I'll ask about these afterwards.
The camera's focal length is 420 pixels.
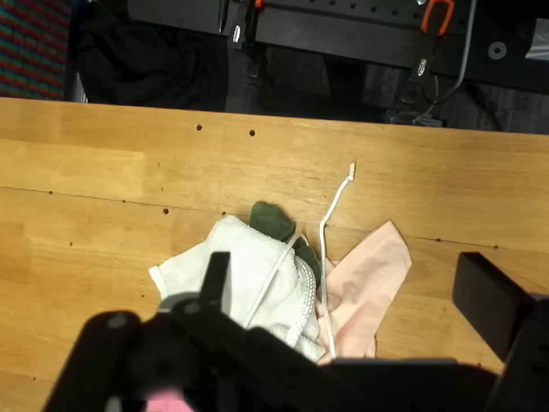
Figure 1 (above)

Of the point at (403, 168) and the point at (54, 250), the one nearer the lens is the point at (403, 168).
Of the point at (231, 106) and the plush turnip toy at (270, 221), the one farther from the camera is the point at (231, 106).
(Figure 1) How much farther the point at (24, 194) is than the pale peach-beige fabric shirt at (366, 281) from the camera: 13.8 centimetres.
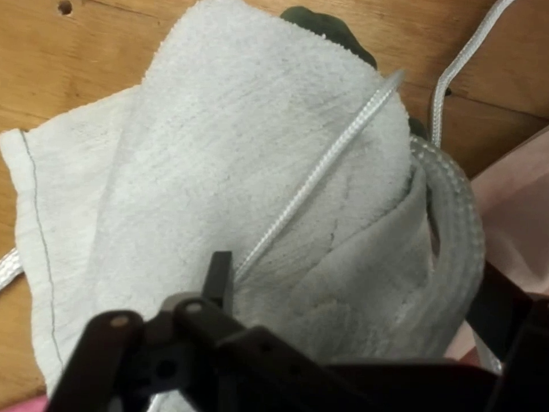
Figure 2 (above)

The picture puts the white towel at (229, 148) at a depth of 17.5 centimetres.
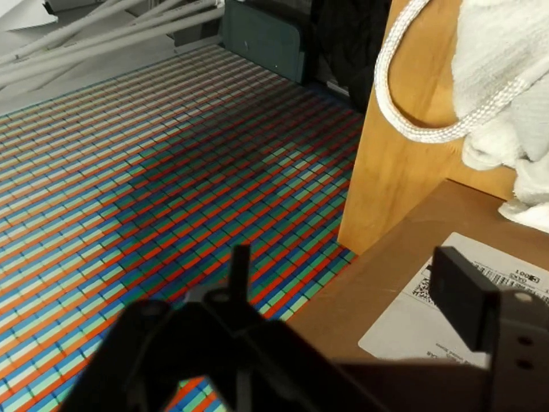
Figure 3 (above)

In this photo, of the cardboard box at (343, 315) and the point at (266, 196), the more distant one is the point at (266, 196).
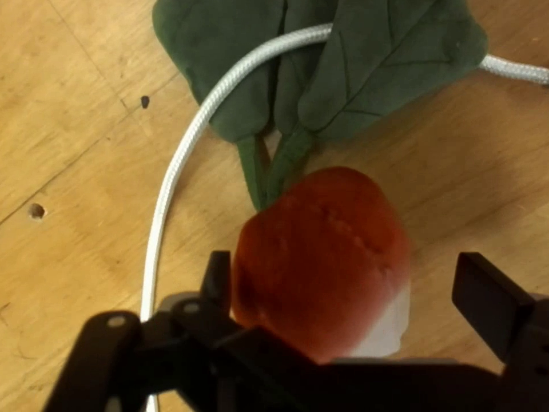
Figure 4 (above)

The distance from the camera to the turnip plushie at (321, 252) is 14.4 centimetres.
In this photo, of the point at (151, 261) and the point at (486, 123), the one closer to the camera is the point at (486, 123).
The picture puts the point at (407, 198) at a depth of 20.2 centimetres.
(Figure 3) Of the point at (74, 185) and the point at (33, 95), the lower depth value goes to the point at (74, 185).
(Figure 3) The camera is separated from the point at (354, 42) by 133.7 centimetres.
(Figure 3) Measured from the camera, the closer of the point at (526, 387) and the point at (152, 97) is the point at (526, 387).
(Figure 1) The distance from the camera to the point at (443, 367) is 9.5 centimetres.
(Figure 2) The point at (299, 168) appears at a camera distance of 17.0 centimetres.
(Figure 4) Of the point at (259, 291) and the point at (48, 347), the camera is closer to the point at (259, 291).
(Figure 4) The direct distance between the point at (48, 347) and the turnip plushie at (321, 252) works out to 19.4 centimetres.
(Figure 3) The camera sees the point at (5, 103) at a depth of 129.0 centimetres.
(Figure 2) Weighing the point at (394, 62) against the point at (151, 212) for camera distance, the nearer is the point at (151, 212).
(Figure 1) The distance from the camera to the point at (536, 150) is 51.6 centimetres.
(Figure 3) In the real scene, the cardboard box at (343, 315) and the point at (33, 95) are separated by 138.9 centimetres, point to point.
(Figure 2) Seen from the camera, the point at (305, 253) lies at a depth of 16.8 centimetres.
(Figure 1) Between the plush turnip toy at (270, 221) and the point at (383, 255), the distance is 15.4 centimetres.
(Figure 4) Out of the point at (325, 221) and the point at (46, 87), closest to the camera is the point at (325, 221).
